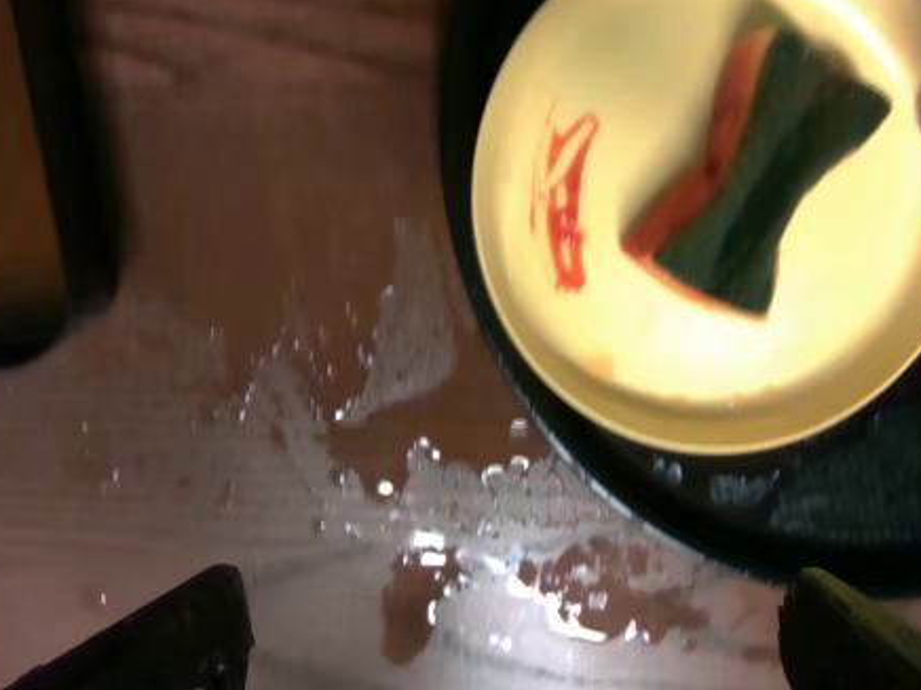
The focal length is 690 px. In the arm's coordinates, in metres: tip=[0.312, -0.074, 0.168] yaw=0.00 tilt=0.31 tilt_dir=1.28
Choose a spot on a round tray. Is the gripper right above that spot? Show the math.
Round tray: pixel (888, 501)
Going straight down, the gripper lands at: (474, 375)
Gap right in the image ≈ 0.176 m
Gap up in the image ≈ -0.055 m
Image right, in the arm's axes = (cos(yaw), sin(yaw)) = (cos(0.00), sin(0.00)) = (1.000, 0.000)
Image up, in the arm's axes = (-sin(yaw), cos(yaw)) = (0.000, 1.000)
Move = gap right * image right + gap up * image up = 0.176 * (1.000, 0.000) + (-0.055) * (0.000, 1.000) = (0.176, -0.055) m
New position = tip + move = (0.312, -0.074) + (0.176, -0.055) = (0.488, -0.129) m
Length of the move = sqrt(0.176^2 + (-0.055)^2) = 0.184 m
Lined up (within 0.02 m)? 0.184 >= 0.02, so no
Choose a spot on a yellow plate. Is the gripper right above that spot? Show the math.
Yellow plate: pixel (706, 380)
Going straight down, the gripper lands at: (474, 375)
Gap right in the image ≈ 0.091 m
Gap up in the image ≈ -0.002 m
Image right, in the arm's axes = (cos(yaw), sin(yaw)) = (cos(0.00), sin(0.00)) = (1.000, 0.000)
Image up, in the arm's axes = (-sin(yaw), cos(yaw)) = (0.000, 1.000)
Move = gap right * image right + gap up * image up = 0.091 * (1.000, 0.000) + (-0.002) * (0.000, 1.000) = (0.091, -0.002) m
New position = tip + move = (0.312, -0.074) + (0.091, -0.002) = (0.403, -0.076) m
Length of the move = sqrt(0.091^2 + (-0.002)^2) = 0.091 m
Lined up (within 0.02 m)? 0.091 >= 0.02, so no
